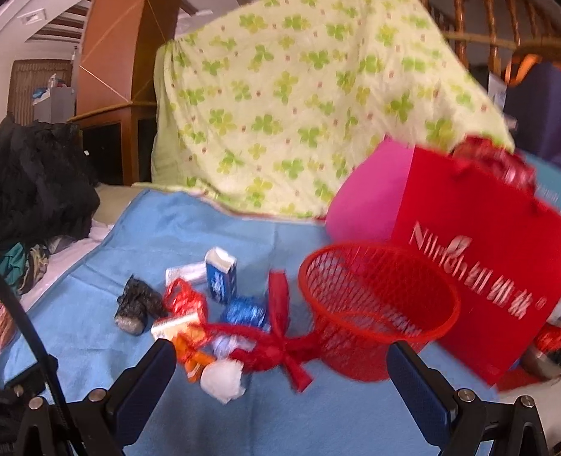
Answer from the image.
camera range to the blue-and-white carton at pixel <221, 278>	40.0 centimetres
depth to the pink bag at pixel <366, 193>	60.0 centimetres
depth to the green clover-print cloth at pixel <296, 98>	100.8 centimetres
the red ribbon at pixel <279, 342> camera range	32.0 centimetres
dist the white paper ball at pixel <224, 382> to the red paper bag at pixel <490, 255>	40.4 centimetres
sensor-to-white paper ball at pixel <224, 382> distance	26.7 centimetres
